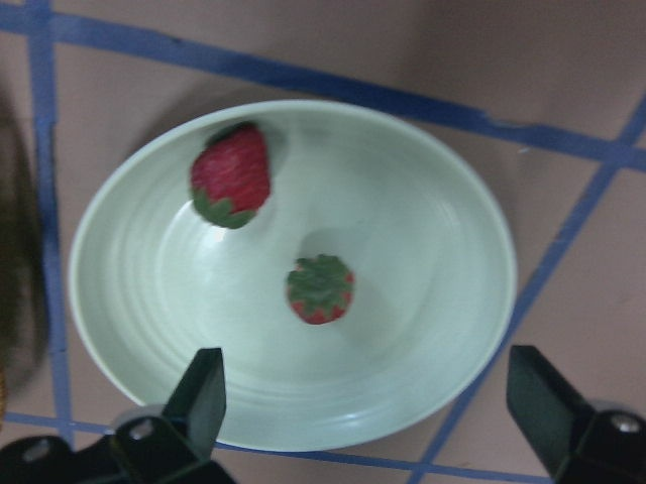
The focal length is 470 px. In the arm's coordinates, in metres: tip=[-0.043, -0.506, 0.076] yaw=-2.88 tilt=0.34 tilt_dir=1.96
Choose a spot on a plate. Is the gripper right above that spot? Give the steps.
Plate: pixel (370, 192)
Spot straight below the gripper: (352, 248)
Offset right in the image ≈ 0.008 m
Offset up in the image ≈ 0.029 m
Image right, in the arm's axes = (cos(yaw), sin(yaw)) = (cos(-2.88), sin(-2.88)) = (-0.966, -0.259)
Image up, in the arm's axes = (-sin(yaw), cos(yaw)) = (0.259, -0.966)
Move = offset right * image right + offset up * image up = 0.008 * (-0.966, -0.259) + 0.029 * (0.259, -0.966) = (0.000, -0.030) m
Goal = tip + move = (-0.043, -0.506) + (0.000, -0.030) = (-0.043, -0.536) m
Distance to move = sqrt(0.000^2 + (-0.030)^2) = 0.030 m
Lined up (within 0.02 m)? 0.030 >= 0.02, so no
